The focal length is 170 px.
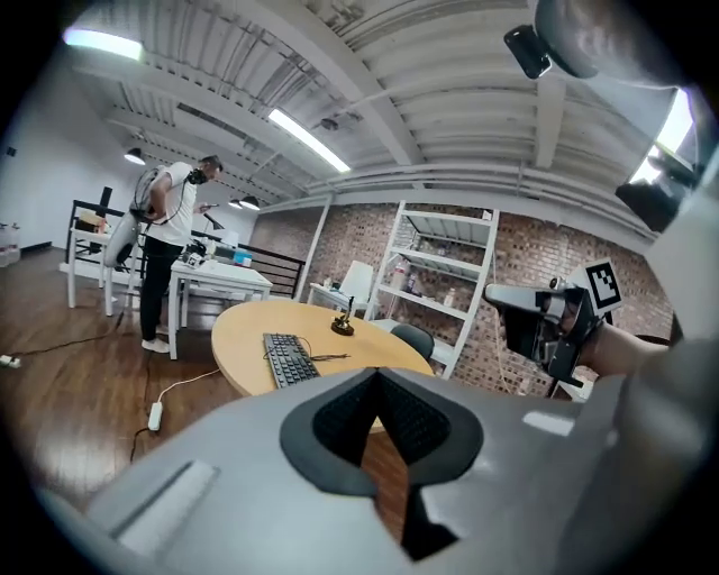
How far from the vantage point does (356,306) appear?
6.176ft

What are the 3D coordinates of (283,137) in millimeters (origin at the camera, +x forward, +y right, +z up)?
(2129, -1322, 2454)

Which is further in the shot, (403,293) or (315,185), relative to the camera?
(315,185)

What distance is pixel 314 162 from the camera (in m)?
2.71

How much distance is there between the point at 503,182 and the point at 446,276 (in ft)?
4.38

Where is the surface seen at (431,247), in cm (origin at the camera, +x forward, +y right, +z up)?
(215.9, 91.3, 50.9)

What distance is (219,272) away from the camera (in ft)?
3.68

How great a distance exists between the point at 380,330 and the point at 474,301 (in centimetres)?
82.2

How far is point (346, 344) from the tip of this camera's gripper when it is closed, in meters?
0.70

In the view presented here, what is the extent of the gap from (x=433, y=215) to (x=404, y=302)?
46.85 inches

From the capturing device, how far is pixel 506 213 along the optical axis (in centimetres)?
163.4

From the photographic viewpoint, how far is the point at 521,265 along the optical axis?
148.8 cm

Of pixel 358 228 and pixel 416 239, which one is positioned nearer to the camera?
pixel 416 239

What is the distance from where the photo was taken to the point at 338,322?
0.90 m

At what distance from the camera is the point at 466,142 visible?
4.891 ft

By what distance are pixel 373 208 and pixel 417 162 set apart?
1.08 metres

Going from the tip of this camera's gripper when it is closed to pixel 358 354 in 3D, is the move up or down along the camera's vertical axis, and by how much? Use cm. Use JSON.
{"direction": "down", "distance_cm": 24.6}

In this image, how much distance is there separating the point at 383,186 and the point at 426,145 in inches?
41.13

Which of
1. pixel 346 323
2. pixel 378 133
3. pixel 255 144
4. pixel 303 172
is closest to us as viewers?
pixel 346 323

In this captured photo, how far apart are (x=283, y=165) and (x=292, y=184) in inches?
39.64

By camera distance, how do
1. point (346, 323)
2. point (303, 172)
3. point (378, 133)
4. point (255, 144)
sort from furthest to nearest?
point (303, 172)
point (255, 144)
point (378, 133)
point (346, 323)

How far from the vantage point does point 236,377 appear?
1.096ft

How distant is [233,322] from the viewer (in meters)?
0.57

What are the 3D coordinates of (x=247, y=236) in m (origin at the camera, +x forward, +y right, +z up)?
(5.122, -4.018, 1.710)

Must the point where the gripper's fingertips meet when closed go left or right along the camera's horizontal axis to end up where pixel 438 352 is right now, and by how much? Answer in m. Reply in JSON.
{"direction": "right", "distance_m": 0.692}

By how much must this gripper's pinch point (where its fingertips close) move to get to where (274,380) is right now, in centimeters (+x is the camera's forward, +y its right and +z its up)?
(27.8, -24.4, -19.9)

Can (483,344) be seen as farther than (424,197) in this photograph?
No
